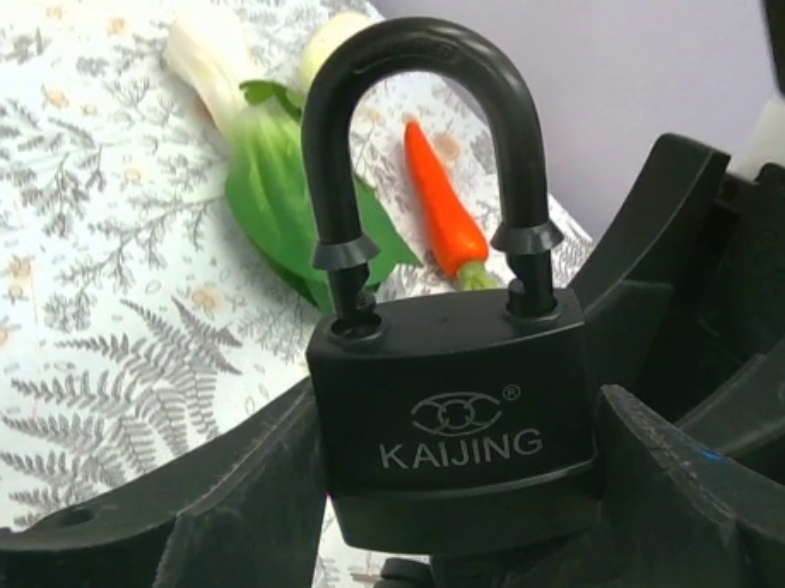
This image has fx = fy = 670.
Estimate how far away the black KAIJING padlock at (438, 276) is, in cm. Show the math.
Real span: about 9.9 cm
Endpoints: (411, 19), (467, 553)
Apparent span = sqrt((467 - 411)^2 + (553 - 19)^2) = 537 px
Distance = focal length * real span / apparent span = 670 * 9.9 / 537 = 12.4 cm
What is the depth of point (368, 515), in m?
0.133
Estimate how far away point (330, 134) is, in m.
0.112
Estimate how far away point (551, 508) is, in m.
0.132
